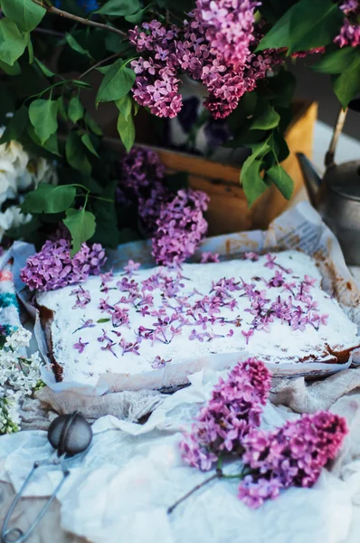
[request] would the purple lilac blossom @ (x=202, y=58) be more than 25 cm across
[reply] No.
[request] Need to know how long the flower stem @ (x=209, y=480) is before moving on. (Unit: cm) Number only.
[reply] 8.7
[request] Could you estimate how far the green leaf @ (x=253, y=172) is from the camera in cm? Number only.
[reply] 106.8
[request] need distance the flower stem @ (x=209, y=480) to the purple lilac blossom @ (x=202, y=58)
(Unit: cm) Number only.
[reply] 42.6
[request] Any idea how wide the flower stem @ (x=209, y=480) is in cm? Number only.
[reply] 0.5
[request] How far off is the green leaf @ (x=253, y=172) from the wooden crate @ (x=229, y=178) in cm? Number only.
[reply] 17.8
